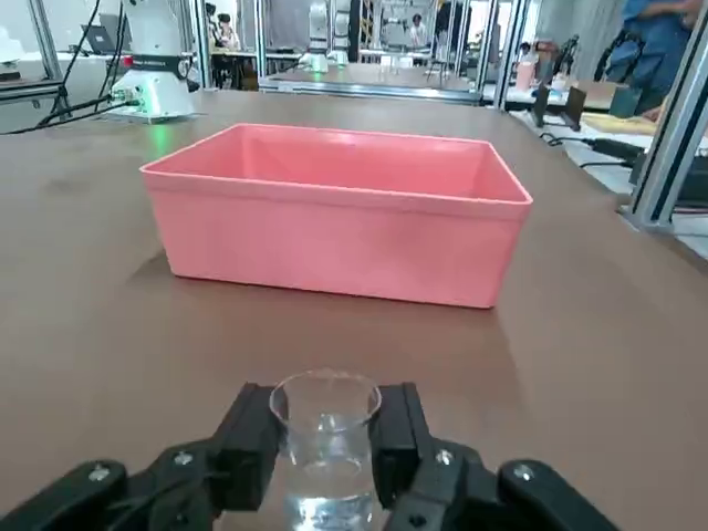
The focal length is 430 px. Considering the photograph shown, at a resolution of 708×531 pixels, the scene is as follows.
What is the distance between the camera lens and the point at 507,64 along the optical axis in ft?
5.130

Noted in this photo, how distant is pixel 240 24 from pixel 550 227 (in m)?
6.124

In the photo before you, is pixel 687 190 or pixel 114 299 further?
pixel 687 190

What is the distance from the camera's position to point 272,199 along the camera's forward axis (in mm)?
342

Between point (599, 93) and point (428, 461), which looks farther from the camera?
point (599, 93)

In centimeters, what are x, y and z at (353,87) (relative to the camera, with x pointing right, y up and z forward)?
(-2.1, 94.8, 222.0)

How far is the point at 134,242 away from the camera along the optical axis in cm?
46.0

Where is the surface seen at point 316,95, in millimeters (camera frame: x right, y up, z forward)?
(-160, 689, 1686)

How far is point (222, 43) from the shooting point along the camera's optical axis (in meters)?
5.538

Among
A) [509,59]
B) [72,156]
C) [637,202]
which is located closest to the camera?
[637,202]

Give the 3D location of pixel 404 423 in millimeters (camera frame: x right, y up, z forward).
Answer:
(13, -44, 123)

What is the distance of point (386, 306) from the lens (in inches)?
14.71

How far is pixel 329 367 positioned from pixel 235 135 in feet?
1.165

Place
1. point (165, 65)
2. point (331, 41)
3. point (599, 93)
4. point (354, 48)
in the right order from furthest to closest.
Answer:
point (354, 48)
point (331, 41)
point (599, 93)
point (165, 65)

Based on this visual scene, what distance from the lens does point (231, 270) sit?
38.6 cm

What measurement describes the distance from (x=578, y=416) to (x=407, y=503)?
231 mm

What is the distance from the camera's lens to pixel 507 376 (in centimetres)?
30.1

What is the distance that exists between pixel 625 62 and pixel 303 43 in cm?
442.8

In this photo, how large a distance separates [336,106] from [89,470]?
149.8cm

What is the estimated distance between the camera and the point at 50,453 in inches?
9.01

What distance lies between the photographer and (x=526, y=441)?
252mm

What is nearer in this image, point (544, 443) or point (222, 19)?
point (544, 443)

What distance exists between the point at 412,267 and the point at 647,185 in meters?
0.430
